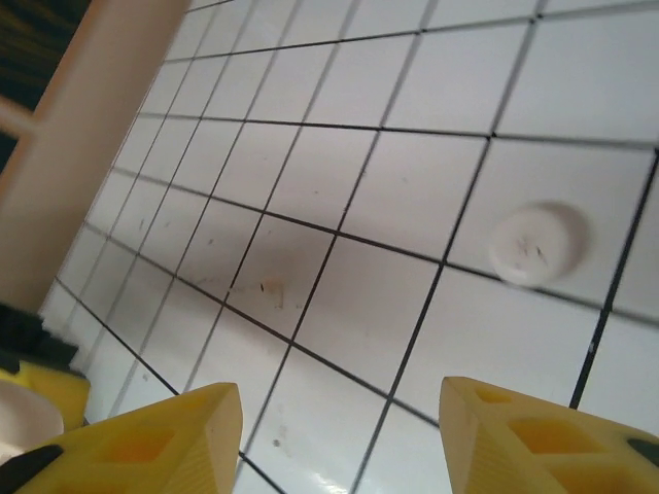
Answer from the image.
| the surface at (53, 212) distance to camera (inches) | 26.9 |
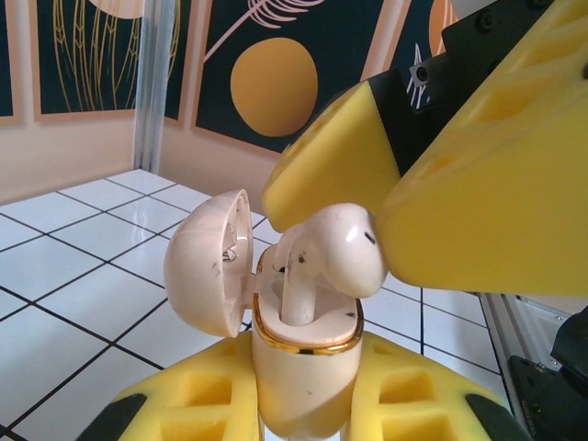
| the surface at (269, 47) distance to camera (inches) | 26.3 |
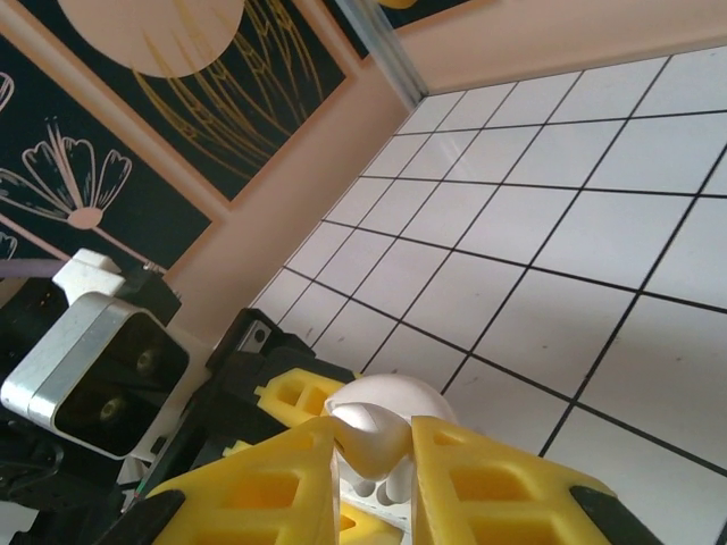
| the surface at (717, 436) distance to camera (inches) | 10.0 |
